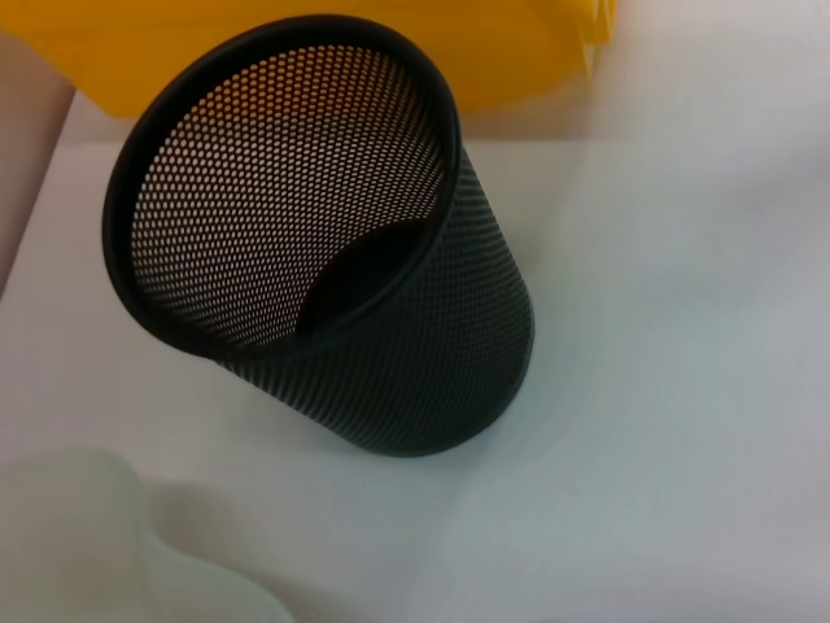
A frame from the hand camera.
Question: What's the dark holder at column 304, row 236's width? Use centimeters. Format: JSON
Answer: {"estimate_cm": 7.9}

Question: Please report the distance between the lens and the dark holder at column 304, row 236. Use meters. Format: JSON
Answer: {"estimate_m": 0.252}

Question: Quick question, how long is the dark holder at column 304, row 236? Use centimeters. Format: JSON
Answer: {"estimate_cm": 12.2}

